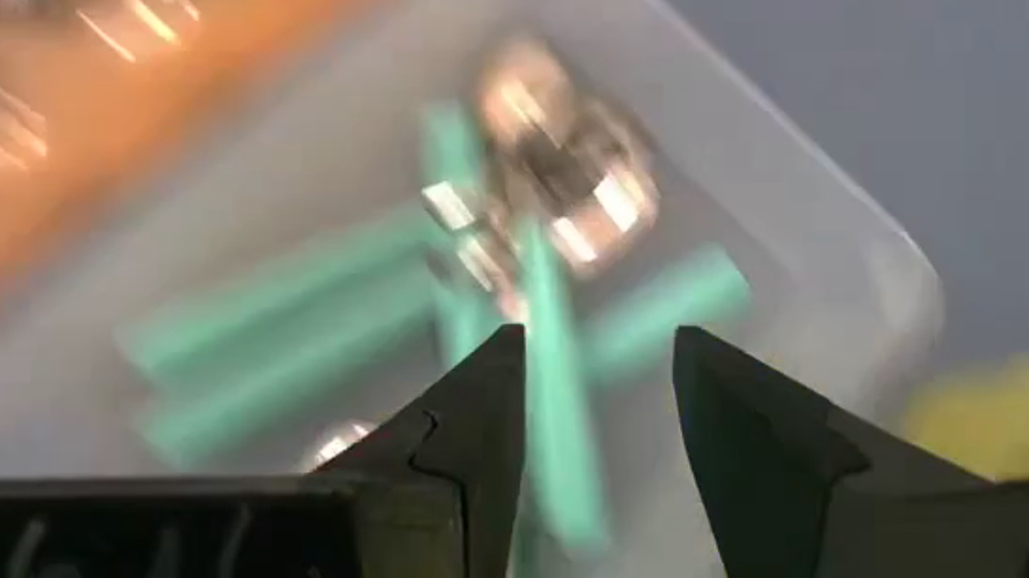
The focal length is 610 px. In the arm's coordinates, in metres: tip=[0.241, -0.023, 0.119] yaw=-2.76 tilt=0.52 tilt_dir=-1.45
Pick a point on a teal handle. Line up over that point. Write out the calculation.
Teal handle: at (200, 426)
Going straight down, the gripper lands at: (527, 346)
Error right in the picture ≈ -0.113 m
Error up in the picture ≈ -0.028 m
Picture right, in the arm's axes = (cos(yaw), sin(yaw)) = (cos(-2.76), sin(-2.76)) = (-0.928, -0.372)
Picture up, in the arm's axes = (-sin(yaw), cos(yaw)) = (0.372, -0.928)
Move = error right × picture right + error up × picture up = -0.113 × (-0.928, -0.372) + (-0.028) × (0.372, -0.928) = (0.094, 0.068) m
New position = tip + move = (0.241, -0.023) + (0.094, 0.068) = (0.335, 0.045) m
Length of the move = √(0.094² + 0.068²) = 0.116 m
Already lined up (within 0.02 m)? 0.116 ≥ 0.02, so no
